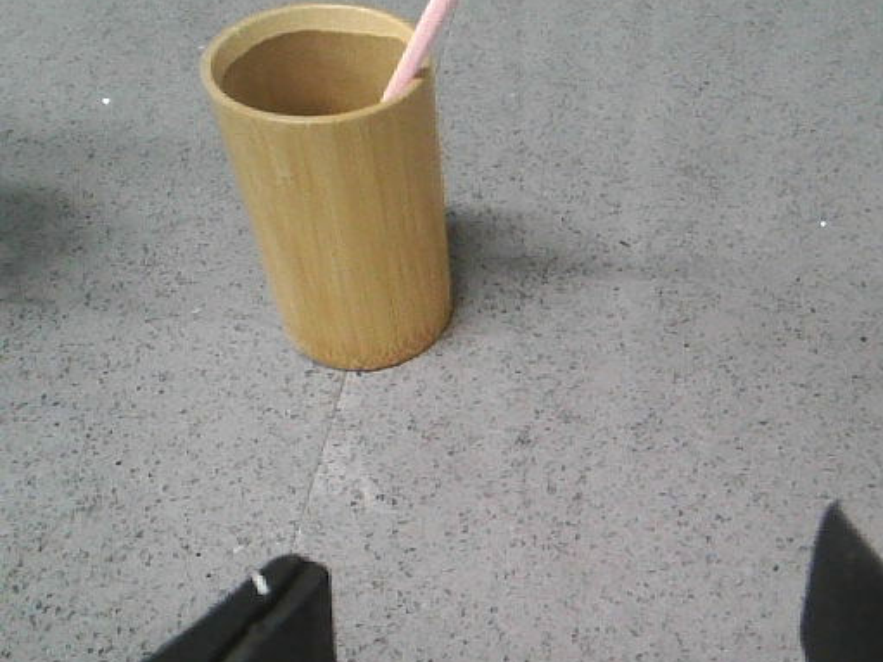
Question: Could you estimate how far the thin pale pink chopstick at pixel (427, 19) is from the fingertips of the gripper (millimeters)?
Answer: About 232 mm straight-line.

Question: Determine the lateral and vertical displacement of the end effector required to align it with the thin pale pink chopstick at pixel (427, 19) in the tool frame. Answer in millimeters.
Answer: It's 45 mm to the left and 82 mm up in the gripper's frame.

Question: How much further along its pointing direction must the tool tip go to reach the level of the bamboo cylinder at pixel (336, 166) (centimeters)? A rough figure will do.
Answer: 21 cm in the pointing direction.

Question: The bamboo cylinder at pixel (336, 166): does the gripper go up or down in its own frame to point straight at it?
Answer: In the gripper's own frame, the vertical direction toward the bamboo cylinder at pixel (336, 166) is up.

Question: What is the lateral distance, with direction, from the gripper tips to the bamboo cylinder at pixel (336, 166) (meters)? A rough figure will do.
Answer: 0.08 m to the left.

